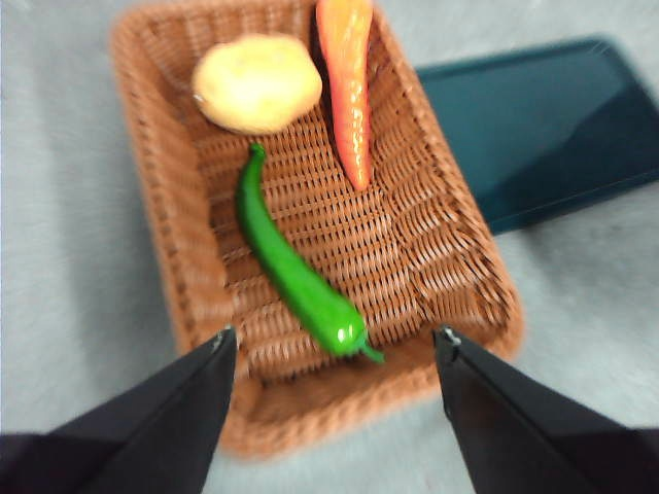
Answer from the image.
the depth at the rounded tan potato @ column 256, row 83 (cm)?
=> Roughly 30.2cm.
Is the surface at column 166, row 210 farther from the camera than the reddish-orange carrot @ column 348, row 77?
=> nope
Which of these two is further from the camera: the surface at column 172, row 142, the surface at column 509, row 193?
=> The surface at column 509, row 193, I'd say.
